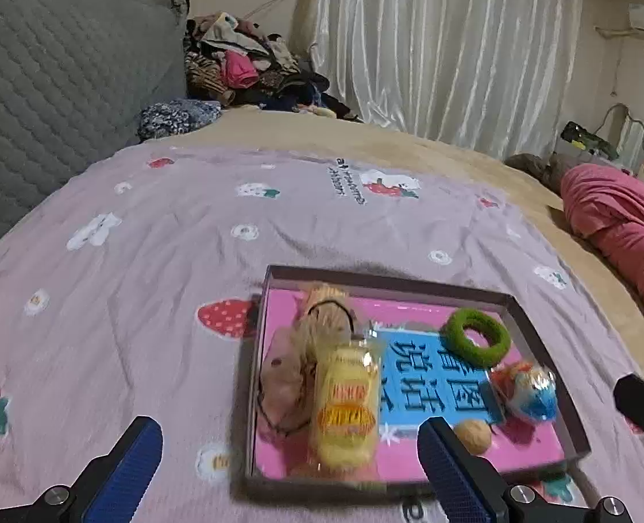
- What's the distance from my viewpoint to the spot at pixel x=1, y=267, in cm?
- Maybe 31.5 cm.
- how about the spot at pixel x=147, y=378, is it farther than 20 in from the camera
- Nope
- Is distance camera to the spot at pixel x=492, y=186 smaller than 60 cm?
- Nope
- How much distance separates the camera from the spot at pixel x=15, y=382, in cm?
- Looks like 20.5 cm.
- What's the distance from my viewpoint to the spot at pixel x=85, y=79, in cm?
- 66.0 cm, roughly.
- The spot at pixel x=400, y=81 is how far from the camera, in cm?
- 221.8 cm.
